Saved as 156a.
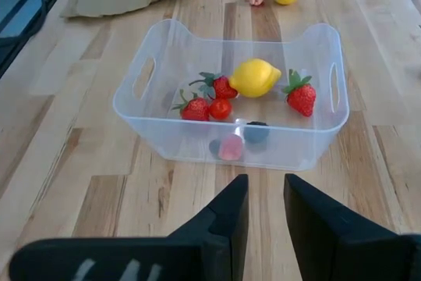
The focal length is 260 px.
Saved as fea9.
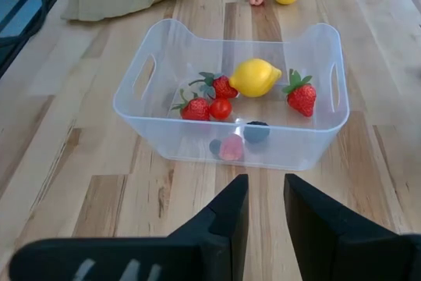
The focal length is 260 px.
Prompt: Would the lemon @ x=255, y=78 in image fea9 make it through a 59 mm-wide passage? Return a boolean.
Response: true

